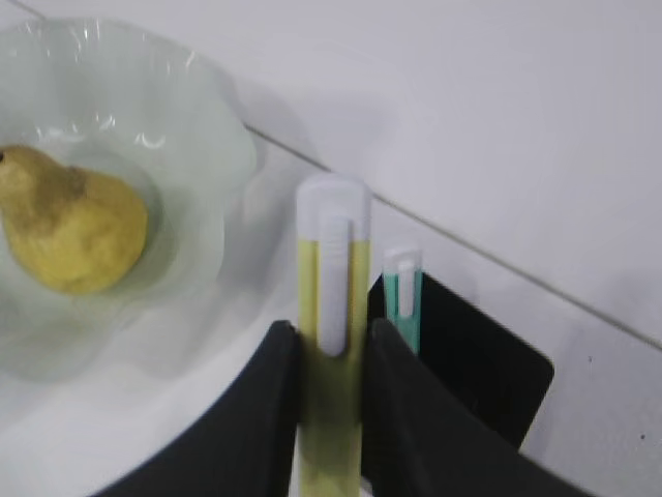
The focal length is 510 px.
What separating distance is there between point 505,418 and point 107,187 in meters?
0.23

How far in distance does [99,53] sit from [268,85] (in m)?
0.11

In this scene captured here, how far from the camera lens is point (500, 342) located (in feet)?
0.66

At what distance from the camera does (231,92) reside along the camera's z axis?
37.2 centimetres

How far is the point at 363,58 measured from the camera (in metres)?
0.39

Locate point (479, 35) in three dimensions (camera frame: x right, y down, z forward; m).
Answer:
(0.113, -0.149, 0.395)

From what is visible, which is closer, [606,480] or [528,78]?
[606,480]

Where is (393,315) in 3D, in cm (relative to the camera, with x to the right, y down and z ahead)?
(2.5, 3.6, 21.0)

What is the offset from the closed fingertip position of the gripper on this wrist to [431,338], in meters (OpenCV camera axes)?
(0.040, 0.018, 0.082)

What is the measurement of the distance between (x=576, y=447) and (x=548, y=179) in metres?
0.17

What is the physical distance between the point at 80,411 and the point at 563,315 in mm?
283

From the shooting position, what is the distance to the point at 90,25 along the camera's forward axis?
0.32 m

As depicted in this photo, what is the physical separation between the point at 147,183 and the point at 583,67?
327mm

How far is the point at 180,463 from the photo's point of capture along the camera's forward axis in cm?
6.6

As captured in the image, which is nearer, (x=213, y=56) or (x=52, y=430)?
(x=52, y=430)

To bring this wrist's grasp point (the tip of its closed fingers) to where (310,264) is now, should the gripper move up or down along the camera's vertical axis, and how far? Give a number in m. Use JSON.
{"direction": "up", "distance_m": 0.018}

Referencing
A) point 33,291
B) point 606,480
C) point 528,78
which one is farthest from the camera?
point 528,78

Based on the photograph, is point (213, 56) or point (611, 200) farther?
point (213, 56)

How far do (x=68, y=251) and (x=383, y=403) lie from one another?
22.2 cm

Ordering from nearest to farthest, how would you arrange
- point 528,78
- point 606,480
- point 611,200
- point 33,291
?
point 606,480
point 33,291
point 611,200
point 528,78

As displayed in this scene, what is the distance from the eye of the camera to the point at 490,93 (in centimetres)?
37.4

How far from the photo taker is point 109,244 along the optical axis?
0.27 meters

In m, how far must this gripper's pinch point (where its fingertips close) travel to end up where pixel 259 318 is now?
0.19

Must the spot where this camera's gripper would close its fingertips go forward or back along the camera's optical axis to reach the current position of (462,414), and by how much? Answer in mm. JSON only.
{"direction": "back", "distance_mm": 41}

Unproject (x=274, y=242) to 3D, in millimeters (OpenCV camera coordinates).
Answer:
(-38, 9, 325)

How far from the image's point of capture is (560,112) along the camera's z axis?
1.207 ft

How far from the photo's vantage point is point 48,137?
34.3 centimetres
